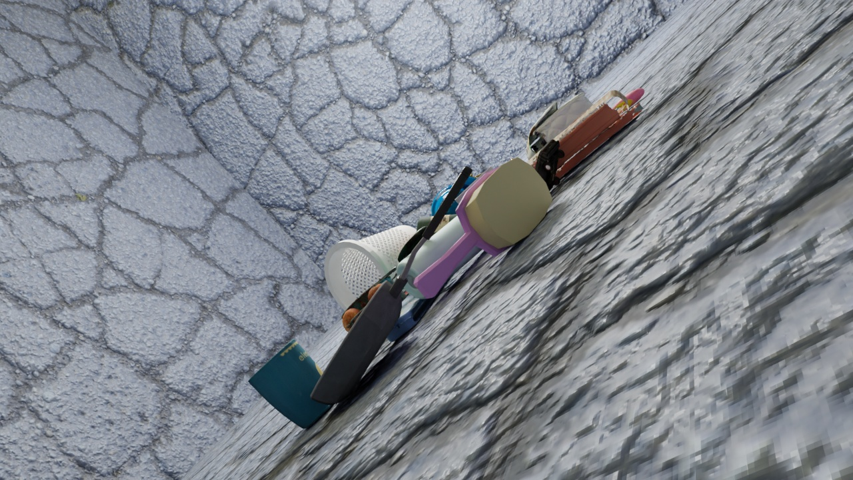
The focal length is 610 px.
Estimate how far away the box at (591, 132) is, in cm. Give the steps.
Edges: (530, 164), (619, 91)
Actual size across the line of sight ≈ 16.8 cm
Size in pixels = √((619 − 530)² + (164 − 91)²) = 115 px
Distance from the camera = focal length × actual size ÷ size in pixels = 610 × 16.8 ÷ 115 = 89.1 cm
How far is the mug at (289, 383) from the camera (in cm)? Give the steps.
Edges: (270, 359), (322, 415)
Actual size across the line of sight ≈ 10.9 cm
Size in pixels = √((322 − 270)² + (415 − 359)²) = 76 px
Distance from the camera = focal length × actual size ÷ size in pixels = 610 × 10.9 ÷ 76 = 87.5 cm
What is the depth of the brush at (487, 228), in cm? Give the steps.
Edges: (413, 281), (550, 192)
Actual size across the line of sight ≈ 19.6 cm
Size in pixels = √((550 − 413)² + (281 − 192)²) = 163 px
Distance from the camera = focal length × actual size ÷ size in pixels = 610 × 19.6 ÷ 163 = 73.3 cm
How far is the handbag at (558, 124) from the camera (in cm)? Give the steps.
Edges: (527, 155), (588, 98)
Actual size across the line of sight ≈ 15.5 cm
Size in pixels = √((588 − 527)² + (155 − 98)²) = 83 px
Distance from the camera = focal length × actual size ÷ size in pixels = 610 × 15.5 ÷ 83 = 113.9 cm
